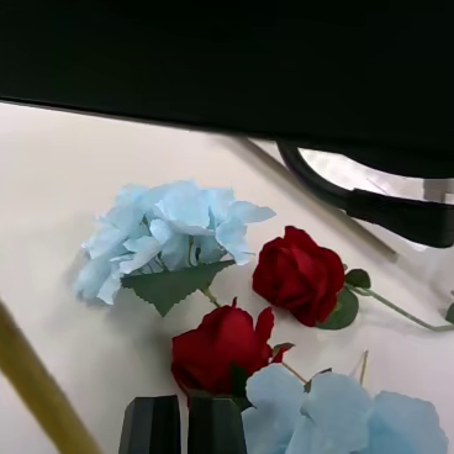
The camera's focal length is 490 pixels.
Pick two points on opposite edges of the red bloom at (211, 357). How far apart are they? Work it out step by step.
Real size ~ 8.8 cm
Edge pixels: (177, 380), (273, 318)
Size in pixels = sqrt((273 - 177)**2 + (380 - 318)**2) = 114 px
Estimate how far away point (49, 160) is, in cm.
49.9
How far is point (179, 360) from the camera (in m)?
0.345
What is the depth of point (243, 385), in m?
0.313
